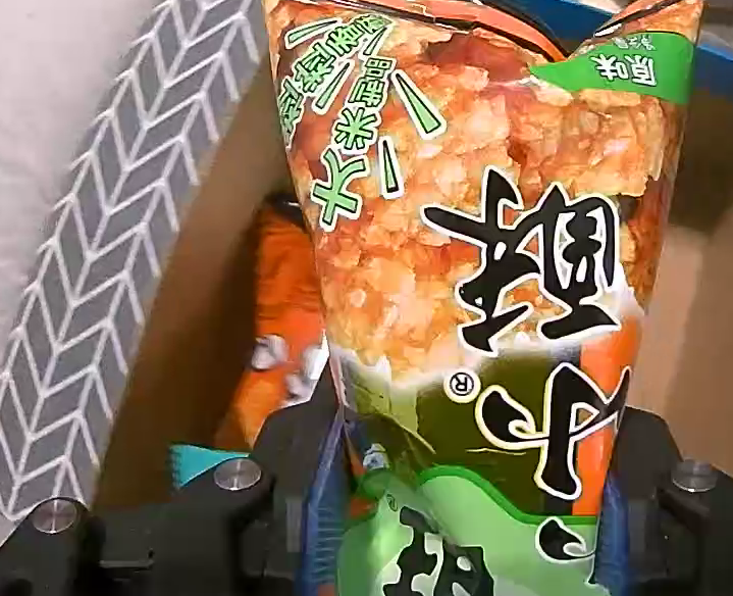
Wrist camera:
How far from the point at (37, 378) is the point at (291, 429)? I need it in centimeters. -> 30.9
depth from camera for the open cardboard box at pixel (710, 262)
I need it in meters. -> 0.288
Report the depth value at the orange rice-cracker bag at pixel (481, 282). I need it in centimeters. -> 8.3
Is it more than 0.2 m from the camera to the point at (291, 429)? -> No
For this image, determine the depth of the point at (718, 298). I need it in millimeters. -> 265
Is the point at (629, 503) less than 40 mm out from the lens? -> No
